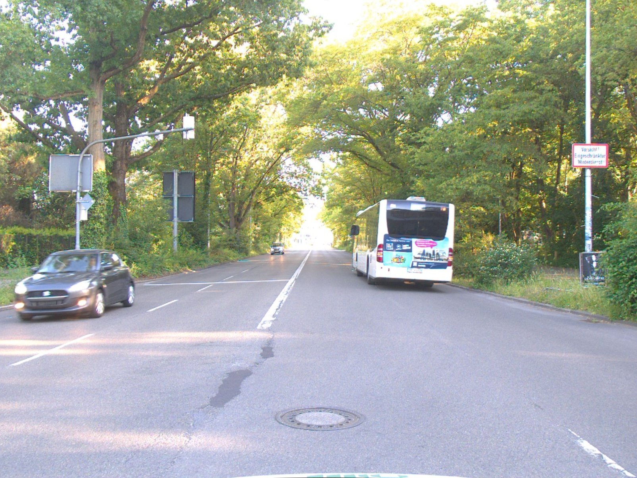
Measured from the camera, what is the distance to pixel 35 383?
23.6 ft

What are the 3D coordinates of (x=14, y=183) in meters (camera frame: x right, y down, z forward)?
(-21.50, -3.76, 45.66)

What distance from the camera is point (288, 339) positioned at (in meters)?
10.0

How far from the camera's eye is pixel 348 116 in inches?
1525

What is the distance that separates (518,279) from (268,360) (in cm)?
1484

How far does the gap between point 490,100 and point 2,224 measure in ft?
98.3

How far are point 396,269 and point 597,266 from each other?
7.29 m

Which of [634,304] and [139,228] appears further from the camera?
[139,228]

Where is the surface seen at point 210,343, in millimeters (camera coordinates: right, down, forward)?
(-1691, 1546, 10044)

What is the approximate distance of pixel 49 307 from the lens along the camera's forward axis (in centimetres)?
1421

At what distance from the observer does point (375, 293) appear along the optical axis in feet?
64.2

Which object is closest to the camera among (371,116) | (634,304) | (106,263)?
(634,304)

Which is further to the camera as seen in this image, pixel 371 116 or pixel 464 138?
pixel 371 116

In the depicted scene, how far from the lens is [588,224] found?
37065 mm

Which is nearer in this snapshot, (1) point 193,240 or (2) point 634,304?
(2) point 634,304

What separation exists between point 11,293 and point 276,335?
12.5m

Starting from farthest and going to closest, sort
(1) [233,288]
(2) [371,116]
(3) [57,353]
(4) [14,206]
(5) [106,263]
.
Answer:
(4) [14,206] > (2) [371,116] > (1) [233,288] > (5) [106,263] > (3) [57,353]

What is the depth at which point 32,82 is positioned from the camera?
785 inches

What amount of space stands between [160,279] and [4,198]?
76.3 feet

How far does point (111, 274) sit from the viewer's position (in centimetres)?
1525

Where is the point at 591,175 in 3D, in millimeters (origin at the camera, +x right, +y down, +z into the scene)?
(13750, -3048, 32292)

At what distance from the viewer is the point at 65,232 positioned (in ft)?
135

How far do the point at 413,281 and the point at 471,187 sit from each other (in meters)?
5.25
